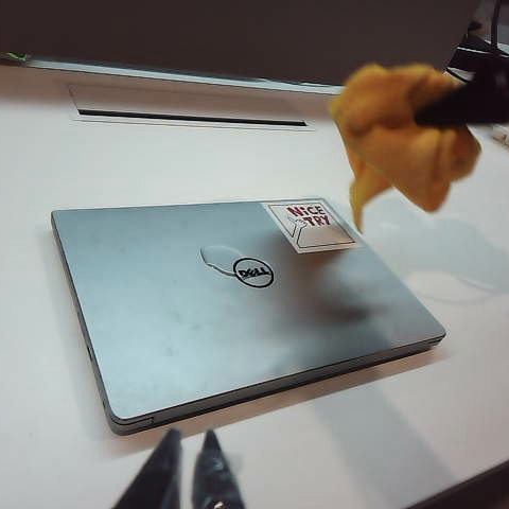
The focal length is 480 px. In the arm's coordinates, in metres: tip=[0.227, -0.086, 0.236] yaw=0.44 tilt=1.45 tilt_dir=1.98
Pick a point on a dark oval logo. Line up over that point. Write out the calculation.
Dark oval logo: pixel (255, 273)
Spot straight below the gripper: below the image
Offset right in the image ~ 0.064 m
Offset up in the image ~ 0.303 m
Image right, in the arm's axes = (cos(yaw), sin(yaw)) = (cos(0.44), sin(0.44)) = (0.905, 0.426)
Image up, in the arm's axes = (-sin(yaw), cos(yaw)) = (-0.426, 0.905)
Move = offset right * image right + offset up * image up = 0.064 * (0.905, 0.426) + 0.303 * (-0.426, 0.905) = (-0.071, 0.301) m
Goal = tip + move = (0.227, -0.086) + (-0.071, 0.301) = (0.156, 0.215) m
Distance to move = sqrt((-0.071)**2 + 0.301**2) = 0.309 m
Lined up before moving (within 0.02 m)? 0.309 >= 0.02, so no
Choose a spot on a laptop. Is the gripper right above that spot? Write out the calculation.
Laptop: pixel (212, 304)
Spot straight below the gripper: below the image
Offset right in the image ~ 0.026 m
Offset up in the image ~ 0.251 m
Image right, in the arm's axes = (cos(yaw), sin(yaw)) = (cos(0.44), sin(0.44)) = (0.905, 0.426)
Image up, in the arm's axes = (-sin(yaw), cos(yaw)) = (-0.426, 0.905)
Move = offset right * image right + offset up * image up = 0.026 * (0.905, 0.426) + 0.251 * (-0.426, 0.905) = (-0.083, 0.238) m
Goal = tip + move = (0.227, -0.086) + (-0.083, 0.238) = (0.144, 0.152) m
Distance to move = sqrt((-0.083)**2 + 0.238**2) = 0.252 m
Lined up (within 0.02 m)? 0.252 >= 0.02, so no
